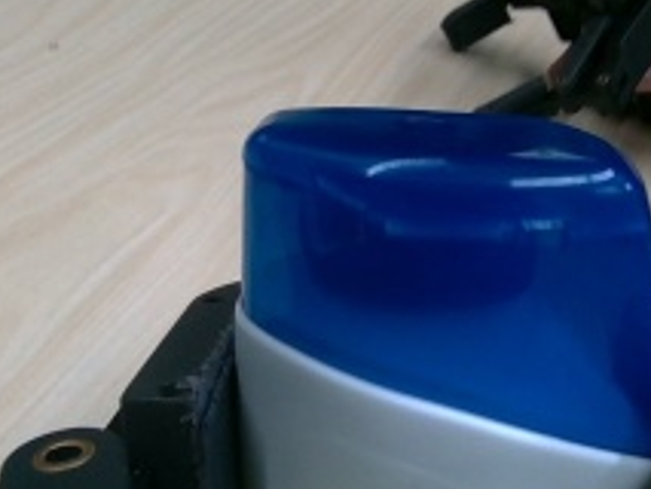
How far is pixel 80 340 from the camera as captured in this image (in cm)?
23.1

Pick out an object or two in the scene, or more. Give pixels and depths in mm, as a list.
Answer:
- blue cap [459, 246]: 67 mm

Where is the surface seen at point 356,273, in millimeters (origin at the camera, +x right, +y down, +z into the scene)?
(3, 3, 69)

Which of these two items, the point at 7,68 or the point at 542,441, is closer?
the point at 542,441

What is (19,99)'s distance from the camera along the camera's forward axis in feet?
1.030

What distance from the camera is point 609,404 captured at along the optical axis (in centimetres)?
7.2

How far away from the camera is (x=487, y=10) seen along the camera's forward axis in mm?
401

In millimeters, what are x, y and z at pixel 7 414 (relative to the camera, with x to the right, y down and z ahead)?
(-96, 52, 208)

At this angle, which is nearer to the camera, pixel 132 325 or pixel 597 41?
pixel 132 325

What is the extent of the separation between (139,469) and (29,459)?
11 millimetres

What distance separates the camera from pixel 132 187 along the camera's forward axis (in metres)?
0.286

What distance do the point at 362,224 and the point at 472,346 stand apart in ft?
0.057

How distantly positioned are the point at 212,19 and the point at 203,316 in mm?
336

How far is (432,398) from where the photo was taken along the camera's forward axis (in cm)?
6.9

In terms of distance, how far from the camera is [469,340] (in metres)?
0.068

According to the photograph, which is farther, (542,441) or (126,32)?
(126,32)

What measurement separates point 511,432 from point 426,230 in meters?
0.024

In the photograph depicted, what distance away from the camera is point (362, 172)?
68mm
